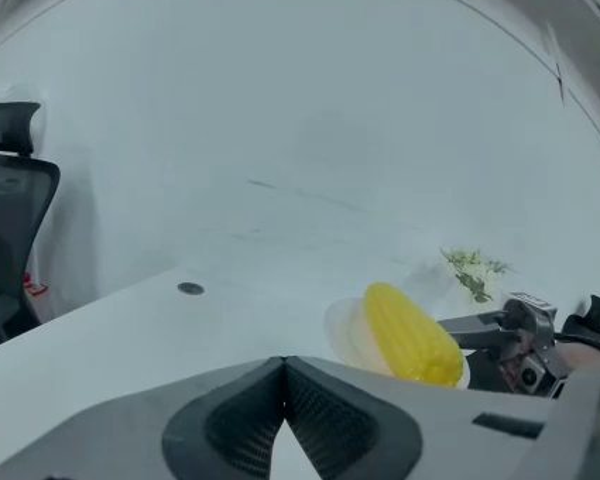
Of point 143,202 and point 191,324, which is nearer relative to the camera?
point 191,324

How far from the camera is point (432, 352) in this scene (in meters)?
0.12

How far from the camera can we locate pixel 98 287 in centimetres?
60.0

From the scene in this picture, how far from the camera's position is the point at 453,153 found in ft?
1.99

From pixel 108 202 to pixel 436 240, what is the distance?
3.668 ft

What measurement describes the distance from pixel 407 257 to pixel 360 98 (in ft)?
1.66

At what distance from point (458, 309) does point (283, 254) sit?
2.135 ft

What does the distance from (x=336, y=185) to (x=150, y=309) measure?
558 mm

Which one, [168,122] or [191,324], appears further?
[168,122]

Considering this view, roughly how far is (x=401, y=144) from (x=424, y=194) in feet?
0.54

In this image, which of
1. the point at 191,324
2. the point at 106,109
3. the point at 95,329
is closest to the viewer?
the point at 95,329

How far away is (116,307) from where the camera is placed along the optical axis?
31.1cm

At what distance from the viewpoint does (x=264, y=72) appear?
1.860 feet

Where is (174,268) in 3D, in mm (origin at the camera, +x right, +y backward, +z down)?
(-379, -576, 85)

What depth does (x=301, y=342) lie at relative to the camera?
42.1 centimetres

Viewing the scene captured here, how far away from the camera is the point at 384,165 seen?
60.3cm

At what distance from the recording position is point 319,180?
1.973ft

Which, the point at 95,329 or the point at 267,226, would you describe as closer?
the point at 95,329

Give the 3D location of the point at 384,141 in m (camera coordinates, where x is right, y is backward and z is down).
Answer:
(0.254, -0.597, -0.293)

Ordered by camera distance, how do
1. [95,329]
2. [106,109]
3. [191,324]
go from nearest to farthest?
[95,329], [191,324], [106,109]

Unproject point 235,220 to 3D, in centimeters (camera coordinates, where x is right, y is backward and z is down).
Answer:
(-18.9, -60.3, -5.7)

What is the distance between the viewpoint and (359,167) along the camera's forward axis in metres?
0.60

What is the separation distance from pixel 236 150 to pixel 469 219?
0.78 m
